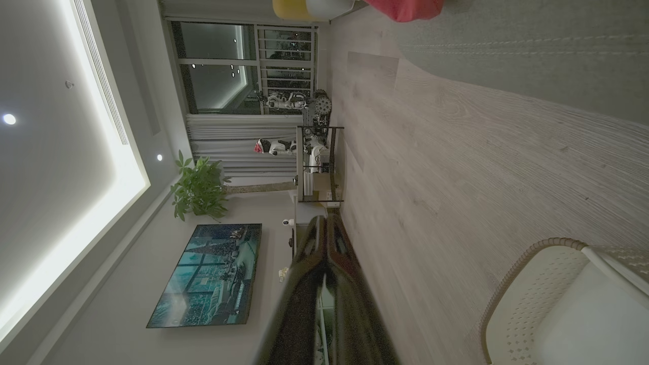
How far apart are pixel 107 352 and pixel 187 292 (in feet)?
2.120

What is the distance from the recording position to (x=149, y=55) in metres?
3.342

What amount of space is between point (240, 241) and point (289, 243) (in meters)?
0.532

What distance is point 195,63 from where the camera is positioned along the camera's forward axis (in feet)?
12.149

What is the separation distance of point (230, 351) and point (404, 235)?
155.8 cm

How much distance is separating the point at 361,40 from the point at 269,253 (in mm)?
2054

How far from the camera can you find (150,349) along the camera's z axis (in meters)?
1.837

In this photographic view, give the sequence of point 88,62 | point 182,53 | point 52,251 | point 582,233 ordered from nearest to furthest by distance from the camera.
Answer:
point 582,233, point 52,251, point 88,62, point 182,53

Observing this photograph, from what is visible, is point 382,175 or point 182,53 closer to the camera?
point 382,175

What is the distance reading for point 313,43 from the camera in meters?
3.546

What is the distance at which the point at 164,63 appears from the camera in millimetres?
3402

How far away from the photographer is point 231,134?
12.527 ft

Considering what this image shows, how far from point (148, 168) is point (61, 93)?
1279 millimetres

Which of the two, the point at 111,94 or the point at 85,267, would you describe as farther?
the point at 111,94

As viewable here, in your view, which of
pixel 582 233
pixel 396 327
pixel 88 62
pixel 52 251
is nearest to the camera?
pixel 582 233

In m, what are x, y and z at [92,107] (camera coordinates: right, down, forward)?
(-2.565, -0.840, 2.748)

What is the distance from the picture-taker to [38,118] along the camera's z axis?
7.155 feet

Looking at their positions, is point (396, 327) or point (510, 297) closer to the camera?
point (510, 297)

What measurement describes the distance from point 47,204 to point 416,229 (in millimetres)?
3128

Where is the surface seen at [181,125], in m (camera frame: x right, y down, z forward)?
(-2.132, -0.868, 3.800)

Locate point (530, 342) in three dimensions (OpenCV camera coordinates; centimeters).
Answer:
(37.8, 29.1, 44.9)

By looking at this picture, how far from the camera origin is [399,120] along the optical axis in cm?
117.6

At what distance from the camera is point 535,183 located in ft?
1.680
